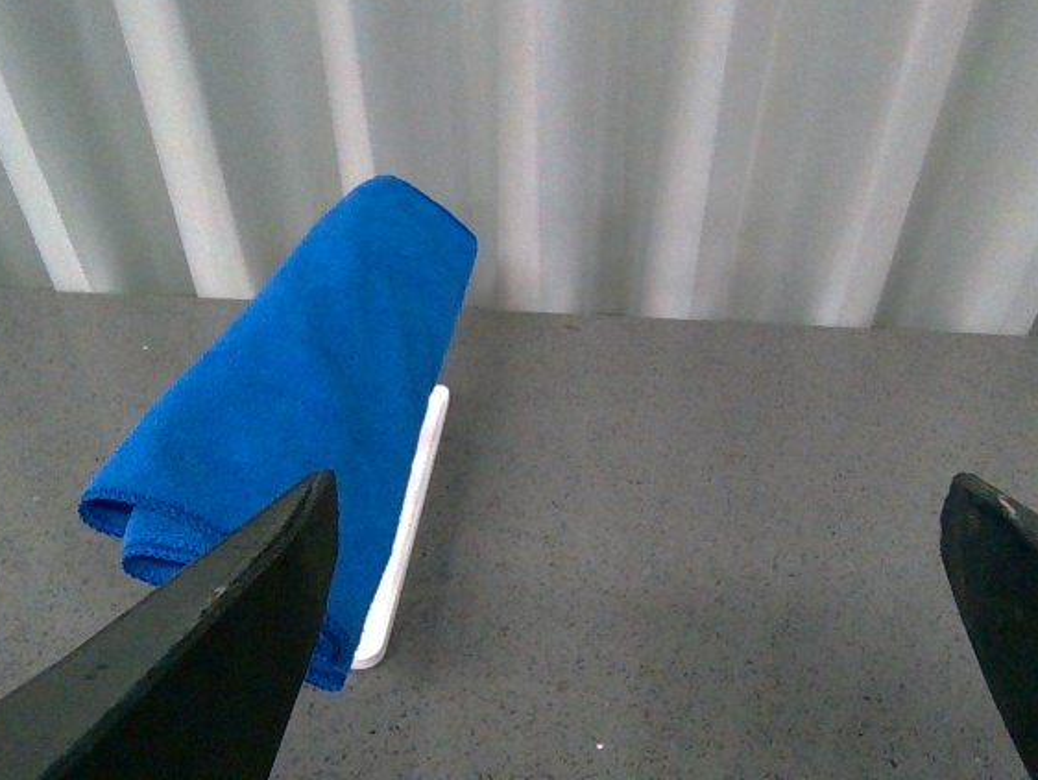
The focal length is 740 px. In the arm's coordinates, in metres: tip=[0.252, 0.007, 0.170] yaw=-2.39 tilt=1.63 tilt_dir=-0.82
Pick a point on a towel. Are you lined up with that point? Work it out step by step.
Towel: pixel (292, 394)
Where the gripper would land if lowered straight down: below the image
Gap right in the image: about -0.129 m
Gap up in the image: about 0.204 m
Image right, in the arm's axes = (cos(yaw), sin(yaw)) = (cos(-2.39), sin(-2.39)) = (-0.731, -0.683)
Image up, in the arm's axes = (-sin(yaw), cos(yaw)) = (0.683, -0.731)
Move = gap right * image right + gap up * image up = -0.129 * (-0.731, -0.683) + 0.204 * (0.683, -0.731) = (0.234, -0.061) m
Target = tip + move = (0.252, 0.007) + (0.234, -0.061) = (0.486, -0.054) m
Length of the move = sqrt(0.234^2 + (-0.061)^2) = 0.242 m
Lined up (within 0.02 m)? 0.242 >= 0.02, so no
